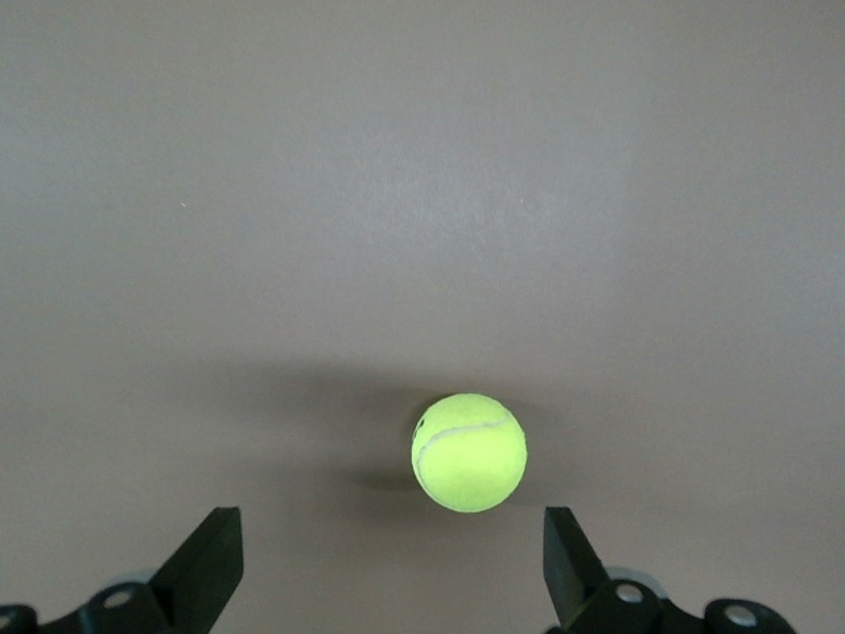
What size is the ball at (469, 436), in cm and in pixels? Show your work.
Physical span ≈ 6.2 cm
Edge pixels: (469, 394), (469, 513)
Span in the image = 513 − 394 = 119 px
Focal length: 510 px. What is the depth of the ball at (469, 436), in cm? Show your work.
Depth = focal length × physical span / span in the image = 510 × 6.2 / 119 = 26.6 cm
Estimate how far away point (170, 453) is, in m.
0.318
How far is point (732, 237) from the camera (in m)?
0.307
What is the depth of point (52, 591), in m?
0.327
